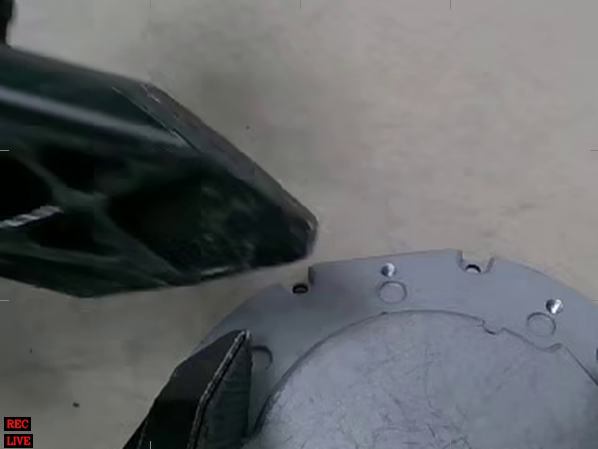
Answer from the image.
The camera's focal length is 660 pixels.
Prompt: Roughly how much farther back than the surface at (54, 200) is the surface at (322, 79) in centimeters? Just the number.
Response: 8.8

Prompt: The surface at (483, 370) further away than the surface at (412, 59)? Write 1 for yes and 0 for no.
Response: 0

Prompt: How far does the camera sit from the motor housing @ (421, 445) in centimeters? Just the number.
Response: 9.2

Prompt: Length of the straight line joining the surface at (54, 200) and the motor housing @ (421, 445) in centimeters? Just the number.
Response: 5.9

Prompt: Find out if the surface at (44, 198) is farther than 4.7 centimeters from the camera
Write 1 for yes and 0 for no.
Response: 1

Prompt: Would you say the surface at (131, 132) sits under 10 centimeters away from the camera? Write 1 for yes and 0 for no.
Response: 1

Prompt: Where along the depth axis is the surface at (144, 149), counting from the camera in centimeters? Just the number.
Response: 7.9

